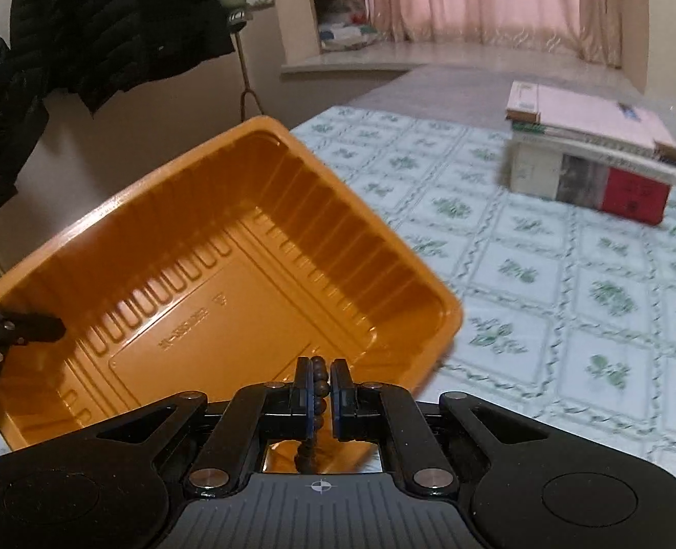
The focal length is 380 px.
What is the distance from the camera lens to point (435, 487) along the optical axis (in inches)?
2.10

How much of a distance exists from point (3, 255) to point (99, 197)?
42.5 centimetres

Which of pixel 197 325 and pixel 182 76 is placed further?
pixel 182 76

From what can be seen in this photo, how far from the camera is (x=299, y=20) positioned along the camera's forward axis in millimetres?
1457

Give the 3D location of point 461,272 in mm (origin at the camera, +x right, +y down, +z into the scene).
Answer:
(112, -2, 336)

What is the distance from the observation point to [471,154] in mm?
527

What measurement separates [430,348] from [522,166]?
304 mm

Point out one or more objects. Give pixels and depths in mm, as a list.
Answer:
- tray (218, 208): 272 mm

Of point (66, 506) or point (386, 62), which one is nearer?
point (66, 506)

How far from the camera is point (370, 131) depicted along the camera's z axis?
0.625m

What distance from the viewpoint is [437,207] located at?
0.425m

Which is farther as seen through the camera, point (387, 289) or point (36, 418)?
point (387, 289)

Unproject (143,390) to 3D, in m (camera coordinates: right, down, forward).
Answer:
(-0.125, 0.075, 0.215)

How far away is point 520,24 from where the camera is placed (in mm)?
1433

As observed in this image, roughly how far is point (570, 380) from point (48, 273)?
349 mm

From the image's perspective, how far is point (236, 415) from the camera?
2.98 inches

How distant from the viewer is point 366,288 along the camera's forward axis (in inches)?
11.02

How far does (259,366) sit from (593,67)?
177.0cm
